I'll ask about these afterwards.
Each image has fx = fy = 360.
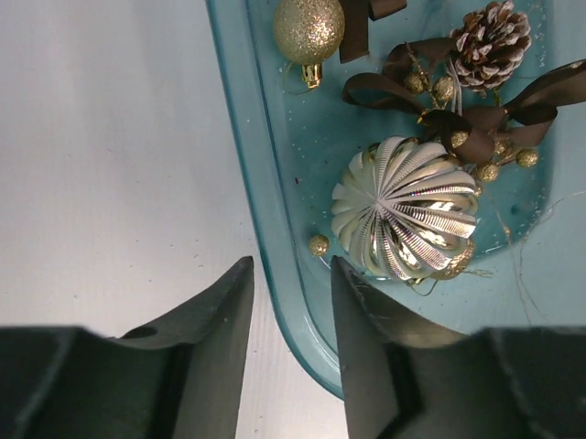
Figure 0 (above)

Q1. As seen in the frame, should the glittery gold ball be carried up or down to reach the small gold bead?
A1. down

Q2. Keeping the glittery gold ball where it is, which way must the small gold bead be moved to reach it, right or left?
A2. left

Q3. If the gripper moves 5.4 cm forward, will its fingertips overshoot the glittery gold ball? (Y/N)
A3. N

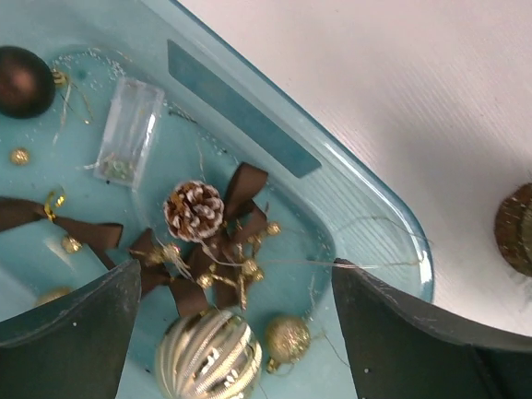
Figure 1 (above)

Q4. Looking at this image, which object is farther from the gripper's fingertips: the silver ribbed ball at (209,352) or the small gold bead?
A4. the small gold bead

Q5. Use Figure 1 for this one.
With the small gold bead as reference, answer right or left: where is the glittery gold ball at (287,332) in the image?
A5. right

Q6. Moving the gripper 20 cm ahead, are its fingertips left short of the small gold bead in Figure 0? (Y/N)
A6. N

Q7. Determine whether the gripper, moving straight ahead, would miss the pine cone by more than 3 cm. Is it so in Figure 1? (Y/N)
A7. Y

